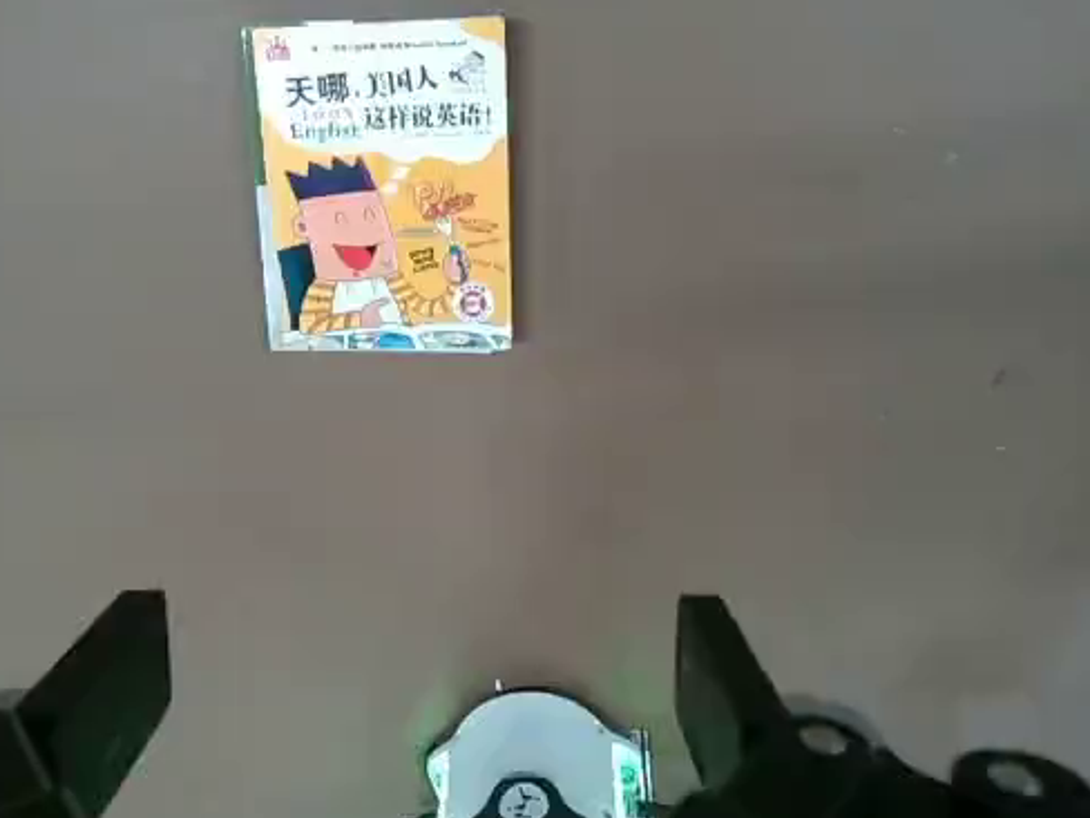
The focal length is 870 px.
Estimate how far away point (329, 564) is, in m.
0.745
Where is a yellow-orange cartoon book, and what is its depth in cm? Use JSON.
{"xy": [385, 182], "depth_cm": 61.9}
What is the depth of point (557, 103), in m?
0.619
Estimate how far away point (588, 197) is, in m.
0.637
